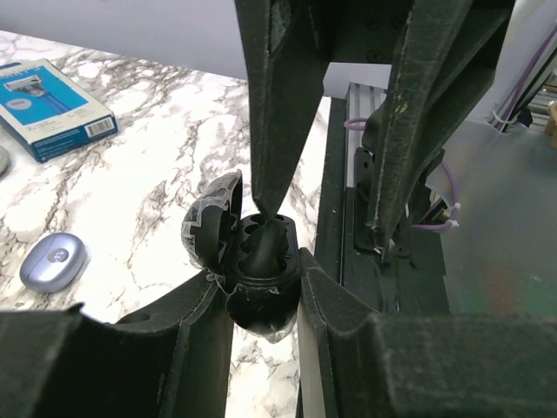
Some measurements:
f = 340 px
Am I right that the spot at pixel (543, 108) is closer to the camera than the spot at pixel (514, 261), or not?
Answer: no
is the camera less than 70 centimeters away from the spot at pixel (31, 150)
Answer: yes
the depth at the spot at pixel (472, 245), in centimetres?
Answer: 44.6
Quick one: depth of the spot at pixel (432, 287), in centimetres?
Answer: 39.3
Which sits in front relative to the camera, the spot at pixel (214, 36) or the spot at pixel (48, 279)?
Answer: spot at pixel (48, 279)
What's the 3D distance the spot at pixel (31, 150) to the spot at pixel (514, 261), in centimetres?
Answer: 63.1
